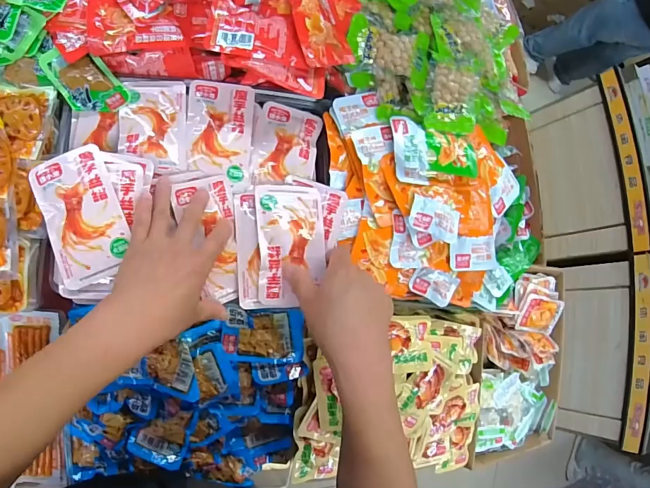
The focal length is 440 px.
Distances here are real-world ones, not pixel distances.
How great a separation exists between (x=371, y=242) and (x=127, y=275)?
0.274 meters

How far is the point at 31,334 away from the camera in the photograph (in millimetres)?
424

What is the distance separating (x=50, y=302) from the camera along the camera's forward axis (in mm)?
411

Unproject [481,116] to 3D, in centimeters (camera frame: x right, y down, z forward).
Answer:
(22.2, -17.6, 56.3)

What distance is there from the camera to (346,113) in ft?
1.665

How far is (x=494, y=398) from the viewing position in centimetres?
70.0

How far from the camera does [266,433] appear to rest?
1.878 feet

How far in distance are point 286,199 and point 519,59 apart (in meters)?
0.790

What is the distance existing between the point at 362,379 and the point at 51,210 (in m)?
0.314

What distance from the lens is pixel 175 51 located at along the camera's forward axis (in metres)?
0.427

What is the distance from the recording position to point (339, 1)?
1.564 ft

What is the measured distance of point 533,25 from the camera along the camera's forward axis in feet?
8.753

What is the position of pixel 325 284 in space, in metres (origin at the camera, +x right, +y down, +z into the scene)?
(0.001, 0.036, 0.400)

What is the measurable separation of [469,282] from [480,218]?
0.280ft

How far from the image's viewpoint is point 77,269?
343 mm

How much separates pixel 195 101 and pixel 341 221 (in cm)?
21.2

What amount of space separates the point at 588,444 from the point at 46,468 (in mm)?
2750

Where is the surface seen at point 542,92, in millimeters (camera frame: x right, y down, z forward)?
(1440, -976, 2444)
